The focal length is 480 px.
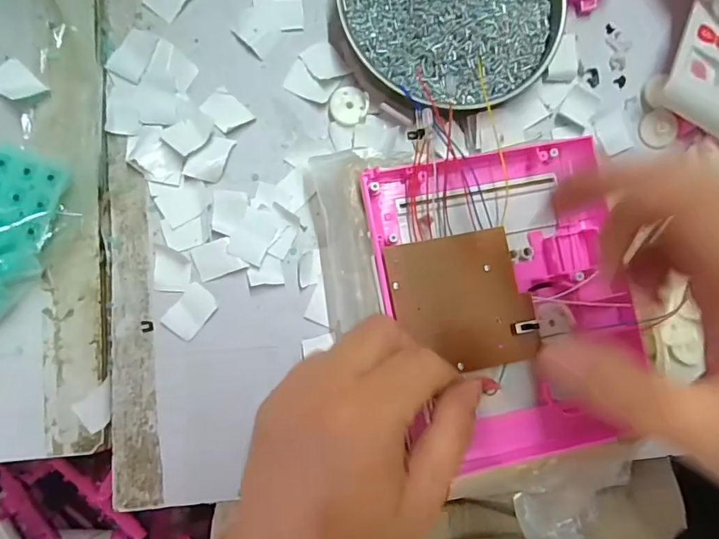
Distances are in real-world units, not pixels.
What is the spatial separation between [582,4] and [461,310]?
0.732ft

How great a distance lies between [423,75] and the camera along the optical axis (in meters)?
0.289

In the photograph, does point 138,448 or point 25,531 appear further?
point 25,531

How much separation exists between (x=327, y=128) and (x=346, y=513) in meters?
0.213

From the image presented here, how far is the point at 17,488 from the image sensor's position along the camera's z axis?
64.8 cm

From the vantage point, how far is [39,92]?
0.268 metres

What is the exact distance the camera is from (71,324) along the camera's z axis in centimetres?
26.2

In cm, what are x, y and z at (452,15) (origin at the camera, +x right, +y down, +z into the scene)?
(5.7, -15.4, 28.8)

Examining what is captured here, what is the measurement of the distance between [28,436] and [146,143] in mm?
169

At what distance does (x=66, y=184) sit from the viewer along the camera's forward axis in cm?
26.0

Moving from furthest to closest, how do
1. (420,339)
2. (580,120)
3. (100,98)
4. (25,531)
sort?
(25,531), (580,120), (100,98), (420,339)

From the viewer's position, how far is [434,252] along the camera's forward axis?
0.838 ft

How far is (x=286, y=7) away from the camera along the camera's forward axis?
0.292 meters

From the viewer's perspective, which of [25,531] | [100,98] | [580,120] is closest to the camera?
[100,98]

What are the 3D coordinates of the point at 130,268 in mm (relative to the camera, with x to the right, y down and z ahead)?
(-131, 0, 275)

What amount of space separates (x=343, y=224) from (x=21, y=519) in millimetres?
680

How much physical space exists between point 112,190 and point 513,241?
0.231 m

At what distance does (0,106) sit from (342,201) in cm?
19.3

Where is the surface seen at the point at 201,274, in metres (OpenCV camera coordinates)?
(-0.091, 0.003, 0.277)

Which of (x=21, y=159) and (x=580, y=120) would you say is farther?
(x=580, y=120)

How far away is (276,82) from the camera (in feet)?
0.955

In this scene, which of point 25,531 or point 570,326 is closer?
point 570,326

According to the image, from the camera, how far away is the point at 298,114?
290mm
